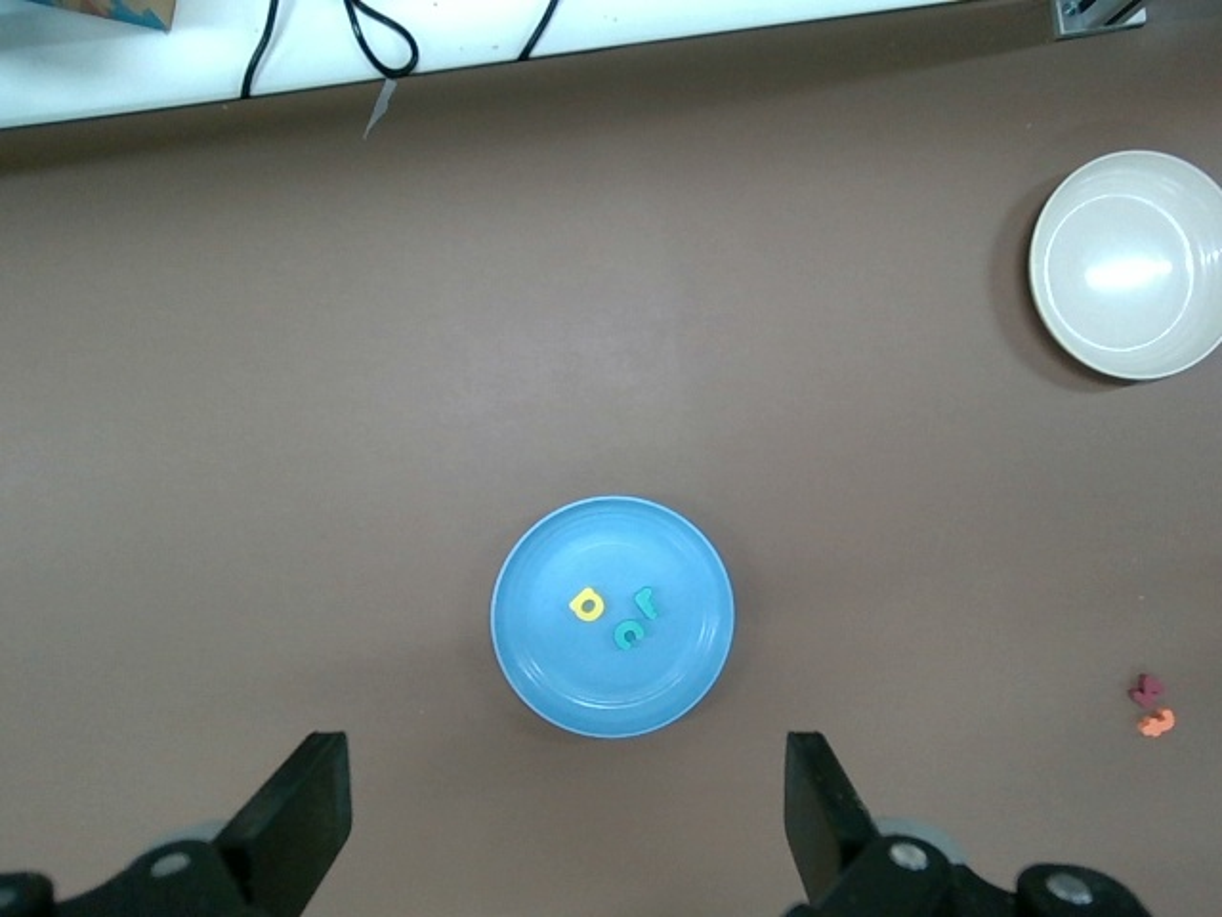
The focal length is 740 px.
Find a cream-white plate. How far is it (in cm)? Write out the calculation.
Position in the image: (1127, 243)
Endpoints: (1125, 151), (1125, 377)
Span in pixels = 377 − 151 = 226 px
Real span ≈ 20.0 cm
Distance = focal length × real span / span in pixels = 740 × 20.0 / 226 = 65.5 cm
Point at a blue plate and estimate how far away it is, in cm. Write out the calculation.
Position in the image: (613, 597)
Endpoints: (491, 617), (732, 617)
Span in pixels = 732 − 491 = 241 px
Real span ≈ 19.7 cm
Distance = focal length × real span / span in pixels = 740 × 19.7 / 241 = 60.5 cm
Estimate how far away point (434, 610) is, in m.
0.62
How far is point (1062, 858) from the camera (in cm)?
65.3
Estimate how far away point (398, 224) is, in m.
0.62
